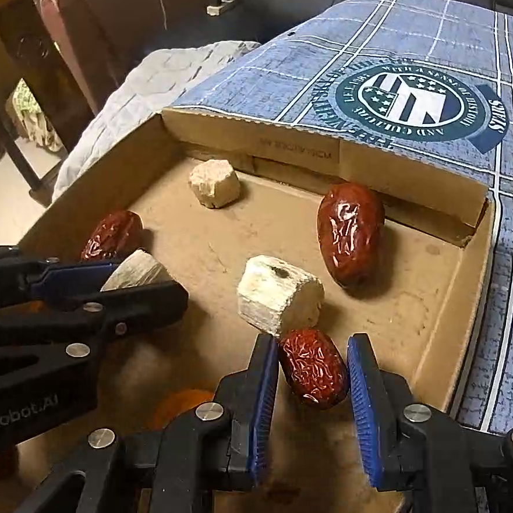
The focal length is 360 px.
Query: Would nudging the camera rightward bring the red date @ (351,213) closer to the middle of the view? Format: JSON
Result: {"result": "yes"}
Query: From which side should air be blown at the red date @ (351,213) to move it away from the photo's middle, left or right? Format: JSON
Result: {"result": "left"}
